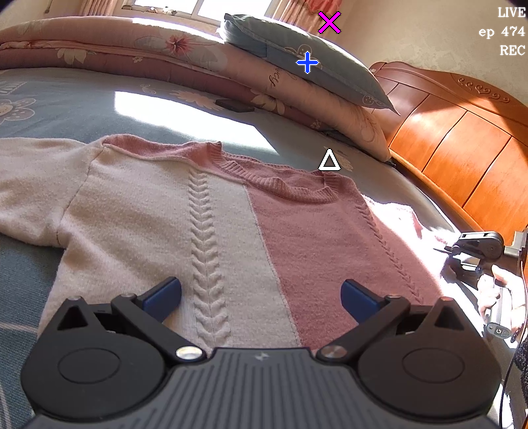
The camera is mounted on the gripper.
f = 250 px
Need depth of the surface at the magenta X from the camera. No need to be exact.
1661 millimetres
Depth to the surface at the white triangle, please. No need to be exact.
547 millimetres
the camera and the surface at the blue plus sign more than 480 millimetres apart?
yep
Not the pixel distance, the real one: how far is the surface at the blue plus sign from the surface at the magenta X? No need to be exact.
1732 millimetres
